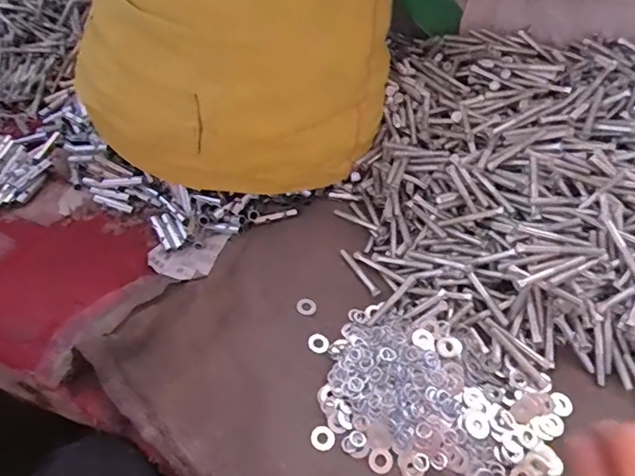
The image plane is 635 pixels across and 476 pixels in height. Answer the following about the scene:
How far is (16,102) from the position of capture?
1.983 ft

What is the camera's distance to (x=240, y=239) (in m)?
0.470

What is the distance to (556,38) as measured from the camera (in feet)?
1.702

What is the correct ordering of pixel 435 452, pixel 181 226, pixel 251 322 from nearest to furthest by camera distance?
pixel 435 452
pixel 251 322
pixel 181 226

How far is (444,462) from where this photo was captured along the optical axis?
0.345 meters

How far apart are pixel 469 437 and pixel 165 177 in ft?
1.200

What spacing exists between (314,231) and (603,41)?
0.352 m

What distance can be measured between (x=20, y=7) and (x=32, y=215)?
1.151ft

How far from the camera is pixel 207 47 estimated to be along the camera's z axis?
0.413 m

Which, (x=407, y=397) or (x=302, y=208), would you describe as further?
(x=302, y=208)

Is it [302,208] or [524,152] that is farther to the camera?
[302,208]

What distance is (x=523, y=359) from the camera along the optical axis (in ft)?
1.263

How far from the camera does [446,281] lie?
416mm

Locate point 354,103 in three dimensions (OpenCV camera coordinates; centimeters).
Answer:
(3.4, -12.5, 44.6)

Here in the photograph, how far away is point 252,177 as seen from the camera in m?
0.464

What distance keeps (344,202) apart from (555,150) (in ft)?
0.664

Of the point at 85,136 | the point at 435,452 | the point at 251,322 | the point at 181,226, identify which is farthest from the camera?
the point at 85,136

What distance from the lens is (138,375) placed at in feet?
1.193

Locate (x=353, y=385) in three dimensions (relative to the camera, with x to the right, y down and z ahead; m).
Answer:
(0.028, 0.113, 0.369)

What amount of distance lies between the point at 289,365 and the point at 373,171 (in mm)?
217

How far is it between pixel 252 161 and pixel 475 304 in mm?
236

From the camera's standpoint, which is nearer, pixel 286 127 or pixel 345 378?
pixel 345 378

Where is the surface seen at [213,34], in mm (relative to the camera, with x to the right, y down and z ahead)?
(-88, -173, 409)
